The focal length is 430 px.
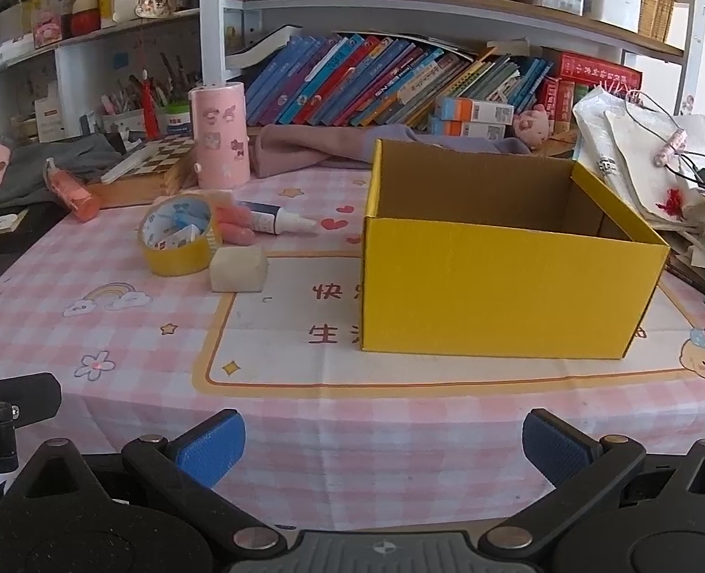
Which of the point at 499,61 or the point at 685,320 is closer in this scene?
the point at 685,320

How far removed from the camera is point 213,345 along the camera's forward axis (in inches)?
13.52

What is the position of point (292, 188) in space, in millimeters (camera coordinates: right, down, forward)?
(-90, -148, 636)

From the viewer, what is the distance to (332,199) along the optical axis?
1.972 feet

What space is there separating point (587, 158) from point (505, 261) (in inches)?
16.76

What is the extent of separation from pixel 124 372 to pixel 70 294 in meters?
0.17

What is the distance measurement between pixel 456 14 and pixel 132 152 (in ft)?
2.36

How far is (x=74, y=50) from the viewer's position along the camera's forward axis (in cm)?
73.5

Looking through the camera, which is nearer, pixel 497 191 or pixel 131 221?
pixel 497 191

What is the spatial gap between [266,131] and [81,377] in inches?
21.23

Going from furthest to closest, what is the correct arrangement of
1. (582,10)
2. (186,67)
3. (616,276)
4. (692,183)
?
1. (186,67)
2. (582,10)
3. (692,183)
4. (616,276)

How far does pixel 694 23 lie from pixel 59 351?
1.12m

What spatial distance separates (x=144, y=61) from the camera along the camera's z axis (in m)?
0.91

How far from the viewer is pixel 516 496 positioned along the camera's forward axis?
0.33 meters

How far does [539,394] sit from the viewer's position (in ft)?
0.98

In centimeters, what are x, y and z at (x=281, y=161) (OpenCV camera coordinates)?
(-11.8, -20.6, 68.3)

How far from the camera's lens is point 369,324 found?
12.76 inches

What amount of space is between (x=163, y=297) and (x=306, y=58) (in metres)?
0.58

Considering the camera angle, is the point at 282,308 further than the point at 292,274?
No

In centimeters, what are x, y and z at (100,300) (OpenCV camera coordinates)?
(-26.3, 1.1, 39.6)

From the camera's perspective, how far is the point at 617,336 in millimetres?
313

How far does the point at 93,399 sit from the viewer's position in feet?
0.95

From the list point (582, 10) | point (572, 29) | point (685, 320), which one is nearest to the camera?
point (685, 320)
